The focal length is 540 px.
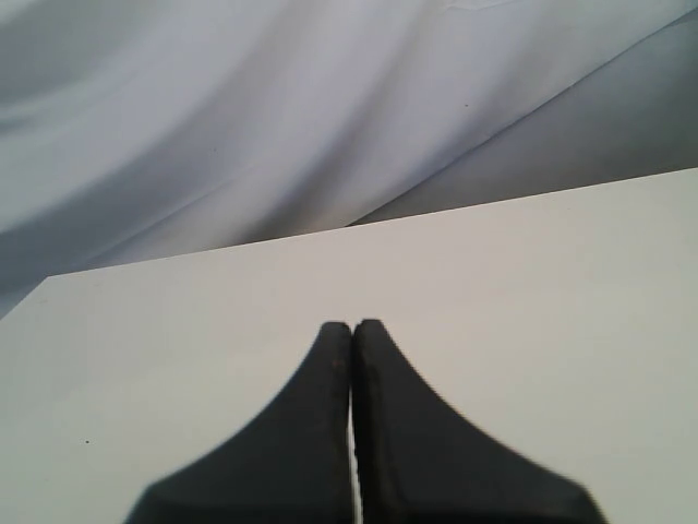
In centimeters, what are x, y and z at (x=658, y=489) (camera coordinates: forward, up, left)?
(30.6, -14.2, -17.6)

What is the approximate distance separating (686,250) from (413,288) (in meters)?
0.256

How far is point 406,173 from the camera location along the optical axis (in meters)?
0.959

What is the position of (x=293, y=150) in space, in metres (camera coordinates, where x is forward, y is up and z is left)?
(0.928, 0.152, 0.092)

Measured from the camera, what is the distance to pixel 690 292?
0.452m

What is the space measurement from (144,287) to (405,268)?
334mm

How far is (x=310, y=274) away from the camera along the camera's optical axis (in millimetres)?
623

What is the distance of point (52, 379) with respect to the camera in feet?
1.772

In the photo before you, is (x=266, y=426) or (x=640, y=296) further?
(x=640, y=296)

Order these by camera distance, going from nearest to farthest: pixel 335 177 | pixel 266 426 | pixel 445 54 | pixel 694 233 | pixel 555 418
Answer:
pixel 266 426, pixel 555 418, pixel 694 233, pixel 445 54, pixel 335 177

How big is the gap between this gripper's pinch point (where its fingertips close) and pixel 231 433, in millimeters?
335

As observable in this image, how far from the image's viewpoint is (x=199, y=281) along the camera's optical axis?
2.188 ft

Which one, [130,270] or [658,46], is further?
[658,46]

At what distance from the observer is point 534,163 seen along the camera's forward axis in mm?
970

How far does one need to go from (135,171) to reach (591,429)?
82.3 cm

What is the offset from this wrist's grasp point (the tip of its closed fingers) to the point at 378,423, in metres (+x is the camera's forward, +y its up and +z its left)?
(-0.044, 0.006, -0.003)

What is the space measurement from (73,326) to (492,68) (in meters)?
0.722

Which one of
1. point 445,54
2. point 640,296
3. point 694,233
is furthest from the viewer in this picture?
point 445,54

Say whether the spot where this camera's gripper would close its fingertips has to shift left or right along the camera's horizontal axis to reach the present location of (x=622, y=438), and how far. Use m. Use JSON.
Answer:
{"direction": "right", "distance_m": 0.171}

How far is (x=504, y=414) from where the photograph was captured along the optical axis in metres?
0.377

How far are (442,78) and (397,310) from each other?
20.18 inches

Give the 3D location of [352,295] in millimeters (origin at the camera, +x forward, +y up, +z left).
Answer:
(562, -60, -6)

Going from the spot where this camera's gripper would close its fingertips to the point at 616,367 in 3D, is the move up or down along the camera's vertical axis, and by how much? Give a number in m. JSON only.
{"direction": "down", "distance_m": 0.062}

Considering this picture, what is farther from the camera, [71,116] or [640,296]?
[71,116]

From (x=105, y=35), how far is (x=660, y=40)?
903 mm

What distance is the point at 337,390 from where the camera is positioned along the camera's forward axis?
0.086 meters

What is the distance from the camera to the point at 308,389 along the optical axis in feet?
0.280
